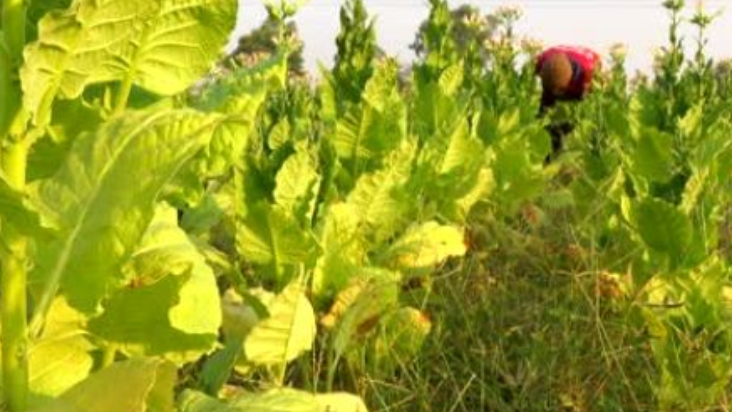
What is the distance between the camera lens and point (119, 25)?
1407 mm

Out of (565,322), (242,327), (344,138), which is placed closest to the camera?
(242,327)

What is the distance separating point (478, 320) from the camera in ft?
10.6

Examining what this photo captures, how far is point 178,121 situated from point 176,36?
217 millimetres

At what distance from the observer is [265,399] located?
1.66m

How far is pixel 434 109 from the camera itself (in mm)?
4664

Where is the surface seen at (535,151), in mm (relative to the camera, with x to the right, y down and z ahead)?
(893, -289, 5495)

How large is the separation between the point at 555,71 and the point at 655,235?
5.05 meters

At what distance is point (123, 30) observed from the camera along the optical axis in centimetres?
141

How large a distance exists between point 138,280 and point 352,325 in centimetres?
106

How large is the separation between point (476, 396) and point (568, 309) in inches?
29.4

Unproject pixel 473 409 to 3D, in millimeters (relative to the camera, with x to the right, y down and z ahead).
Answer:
(268, 510, 2630)

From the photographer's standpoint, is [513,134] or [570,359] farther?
[513,134]

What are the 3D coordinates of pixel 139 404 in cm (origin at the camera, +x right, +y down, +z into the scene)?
(-30, 27, 138)

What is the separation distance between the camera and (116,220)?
56.9 inches

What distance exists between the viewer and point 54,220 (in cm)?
146

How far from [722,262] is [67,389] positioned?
179 centimetres

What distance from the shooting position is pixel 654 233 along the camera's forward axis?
9.41ft

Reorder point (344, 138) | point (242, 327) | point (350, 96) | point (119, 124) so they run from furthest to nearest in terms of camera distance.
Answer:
1. point (350, 96)
2. point (344, 138)
3. point (242, 327)
4. point (119, 124)

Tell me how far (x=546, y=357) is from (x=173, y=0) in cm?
172

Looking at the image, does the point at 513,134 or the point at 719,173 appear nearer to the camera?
the point at 719,173

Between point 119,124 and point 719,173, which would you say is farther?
point 719,173

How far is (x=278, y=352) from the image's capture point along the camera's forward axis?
222 centimetres
